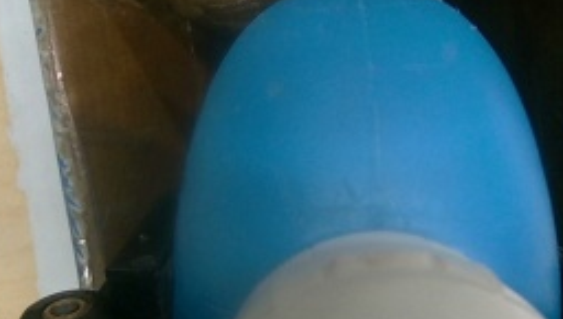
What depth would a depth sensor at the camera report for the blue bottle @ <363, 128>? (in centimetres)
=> approximately 8.2 cm
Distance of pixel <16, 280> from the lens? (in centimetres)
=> approximately 29.6 cm
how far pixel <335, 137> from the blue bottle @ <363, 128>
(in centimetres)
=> approximately 0.5 cm
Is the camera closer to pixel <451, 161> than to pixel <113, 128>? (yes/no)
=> yes
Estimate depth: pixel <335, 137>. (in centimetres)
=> approximately 8.2 cm
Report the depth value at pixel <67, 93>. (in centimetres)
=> approximately 9.0 cm
